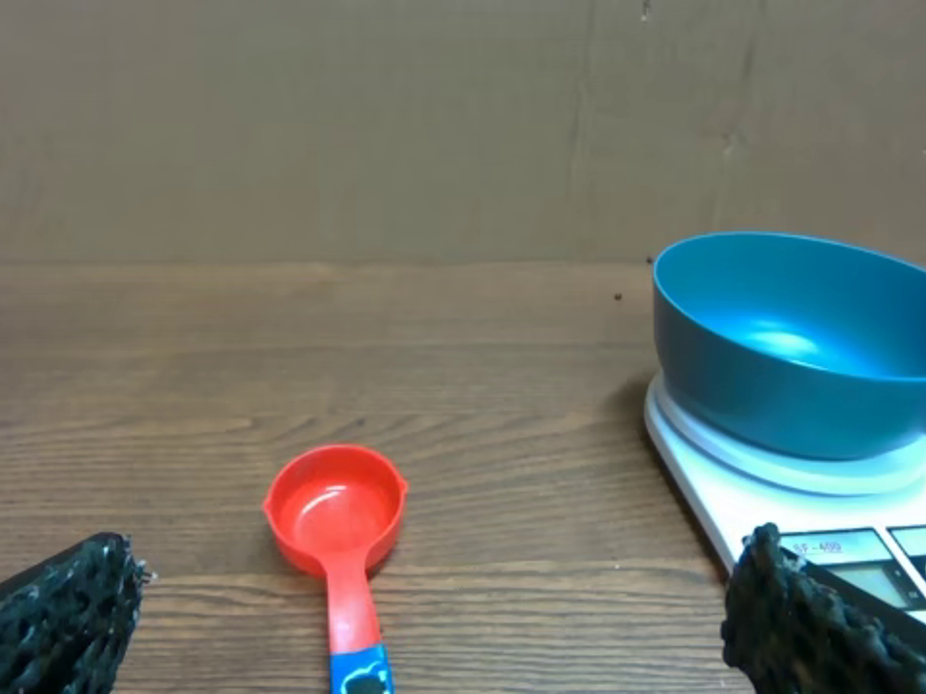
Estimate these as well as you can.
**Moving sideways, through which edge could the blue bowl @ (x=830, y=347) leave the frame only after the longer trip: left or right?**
Left.

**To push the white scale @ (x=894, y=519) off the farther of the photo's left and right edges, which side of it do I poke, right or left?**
Right.

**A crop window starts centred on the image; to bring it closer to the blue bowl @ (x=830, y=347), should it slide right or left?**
Right.

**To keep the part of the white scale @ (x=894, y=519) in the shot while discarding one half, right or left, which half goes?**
Left.

